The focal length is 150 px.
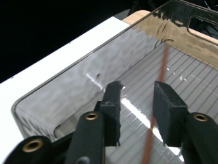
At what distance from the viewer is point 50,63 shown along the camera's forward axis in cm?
29.3

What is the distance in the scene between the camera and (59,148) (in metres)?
0.067

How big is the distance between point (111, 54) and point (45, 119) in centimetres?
11.7

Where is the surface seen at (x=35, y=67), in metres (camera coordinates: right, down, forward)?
(-0.139, -0.028, 0.295)

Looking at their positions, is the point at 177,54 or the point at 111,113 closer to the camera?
the point at 111,113

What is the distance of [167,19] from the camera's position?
0.245 m

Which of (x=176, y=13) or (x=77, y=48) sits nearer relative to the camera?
(x=176, y=13)

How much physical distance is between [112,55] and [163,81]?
0.087 meters

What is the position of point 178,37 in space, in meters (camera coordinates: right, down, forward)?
(0.125, -0.080, 0.258)

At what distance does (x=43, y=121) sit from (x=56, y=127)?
0.027 meters

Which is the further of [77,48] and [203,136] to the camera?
[77,48]

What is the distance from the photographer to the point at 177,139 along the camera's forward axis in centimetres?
7.4

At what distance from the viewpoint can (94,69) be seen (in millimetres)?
200

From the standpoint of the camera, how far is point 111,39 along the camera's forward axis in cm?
18.9

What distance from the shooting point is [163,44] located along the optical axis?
0.889 ft

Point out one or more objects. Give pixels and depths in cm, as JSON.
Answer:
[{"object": "thin reddish-brown chopstick", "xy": [160, 76], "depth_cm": 22.8}]

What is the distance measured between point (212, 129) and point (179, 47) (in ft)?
0.767

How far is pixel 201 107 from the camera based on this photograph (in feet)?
0.611
